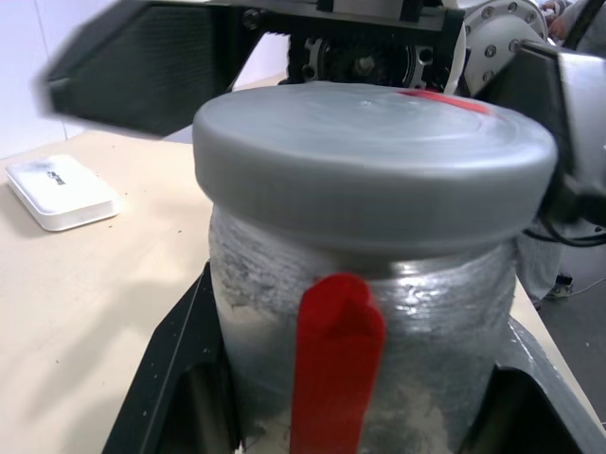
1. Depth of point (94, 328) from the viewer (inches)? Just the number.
10.0
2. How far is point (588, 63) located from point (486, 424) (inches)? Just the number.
2.7
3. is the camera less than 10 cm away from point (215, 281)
Yes.
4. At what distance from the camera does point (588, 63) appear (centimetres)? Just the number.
6.8
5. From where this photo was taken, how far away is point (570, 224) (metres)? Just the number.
0.061
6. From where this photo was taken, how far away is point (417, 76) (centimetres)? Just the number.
12.2
